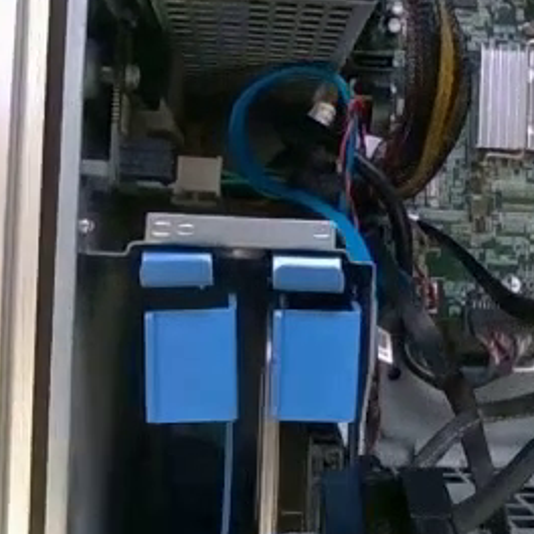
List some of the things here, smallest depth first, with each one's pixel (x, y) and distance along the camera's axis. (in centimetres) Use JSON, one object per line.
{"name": "black cable bundle", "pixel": [395, 288], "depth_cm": 22.9}
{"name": "black cable bundle", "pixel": [395, 211], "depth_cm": 24.8}
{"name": "blue cable", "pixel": [245, 164], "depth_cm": 24.9}

